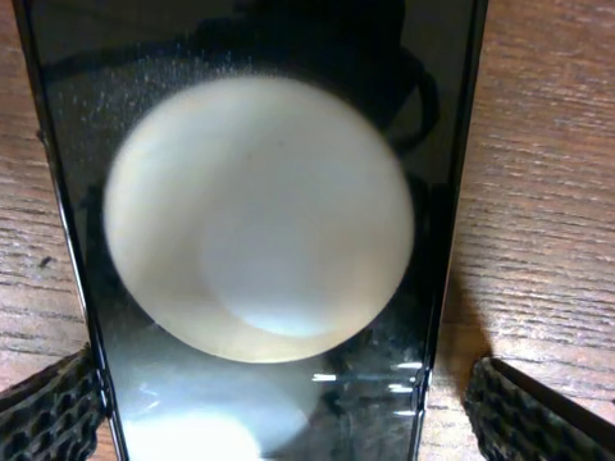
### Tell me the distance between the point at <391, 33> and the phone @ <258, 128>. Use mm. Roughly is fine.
27 millimetres

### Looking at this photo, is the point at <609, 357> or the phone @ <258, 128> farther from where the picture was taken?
The point at <609, 357>

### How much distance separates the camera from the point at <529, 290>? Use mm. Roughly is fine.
90 millimetres

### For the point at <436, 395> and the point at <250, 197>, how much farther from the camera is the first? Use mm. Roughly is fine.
22 millimetres

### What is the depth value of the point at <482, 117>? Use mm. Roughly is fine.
77 millimetres

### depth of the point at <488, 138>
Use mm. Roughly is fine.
78 millimetres

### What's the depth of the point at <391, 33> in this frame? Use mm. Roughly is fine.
70 millimetres

